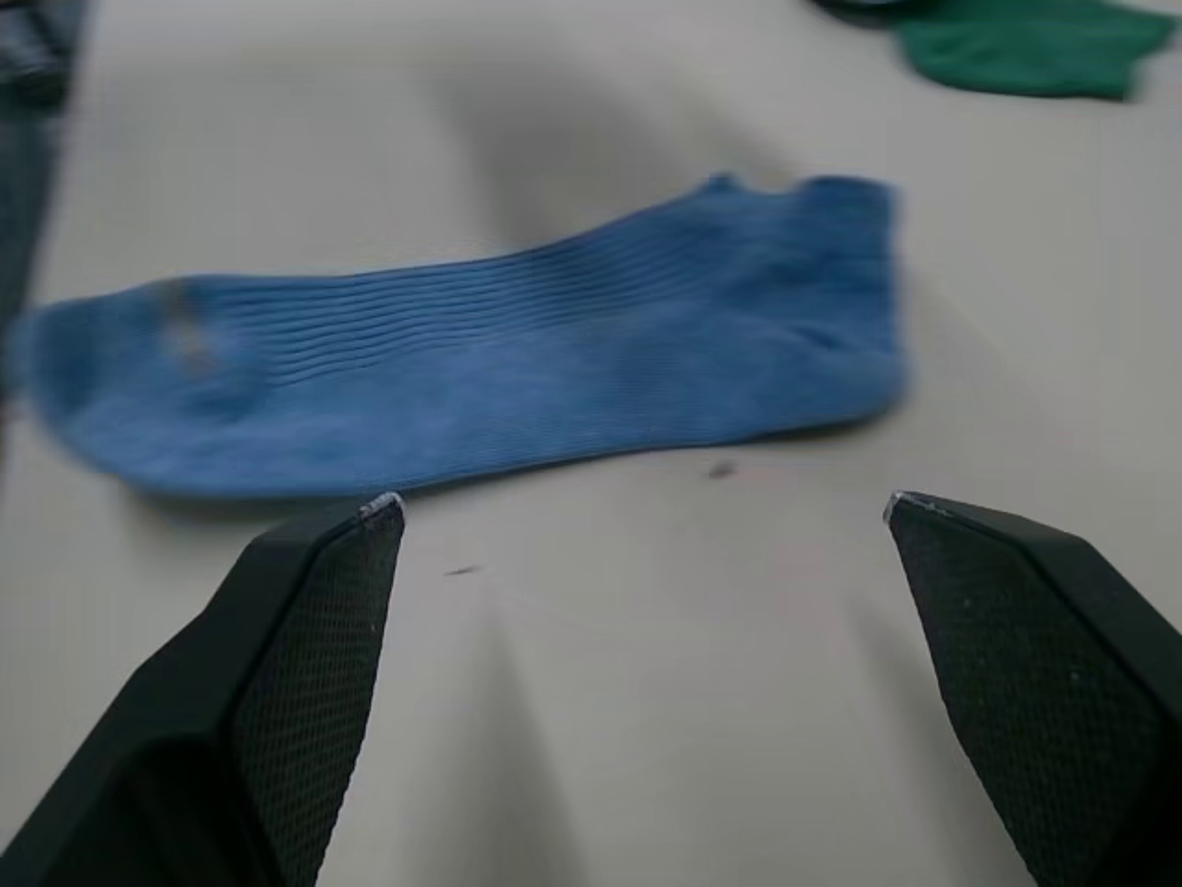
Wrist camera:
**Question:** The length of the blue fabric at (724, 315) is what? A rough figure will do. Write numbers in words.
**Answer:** eight inches

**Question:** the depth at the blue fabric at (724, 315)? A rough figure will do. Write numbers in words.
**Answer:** seven inches

